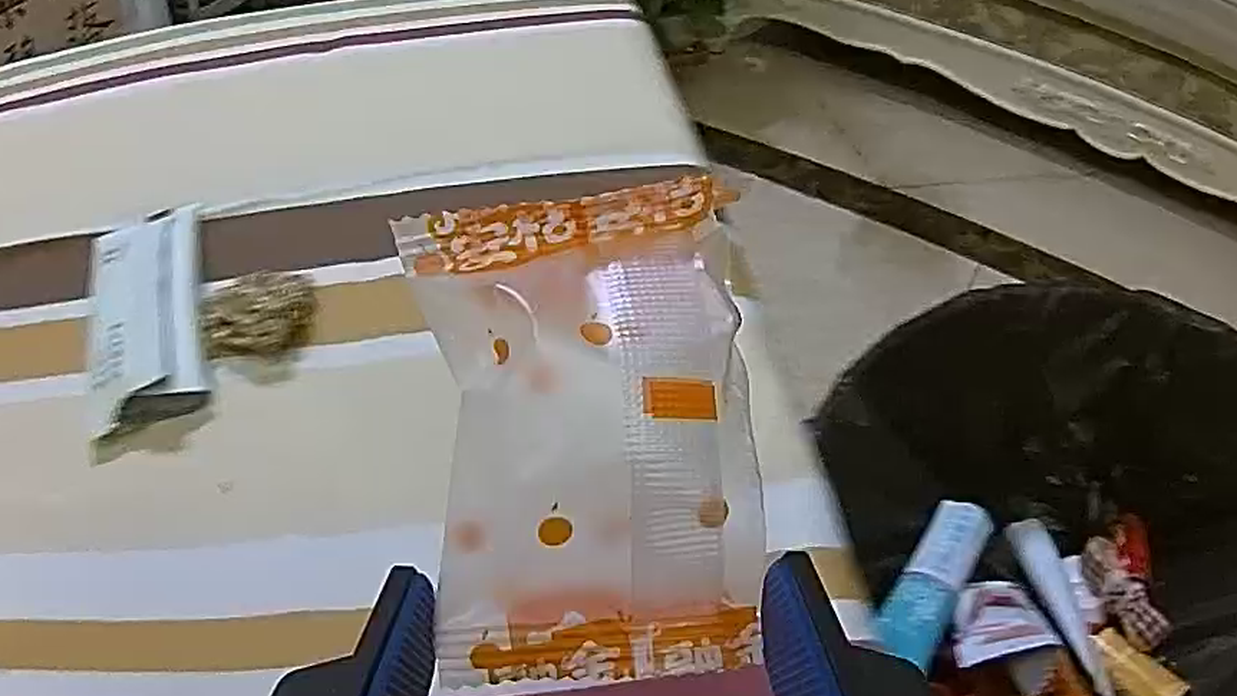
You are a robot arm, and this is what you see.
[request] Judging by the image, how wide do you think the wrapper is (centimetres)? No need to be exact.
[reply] 4 cm.
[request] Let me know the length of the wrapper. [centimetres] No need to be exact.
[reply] 7 cm.
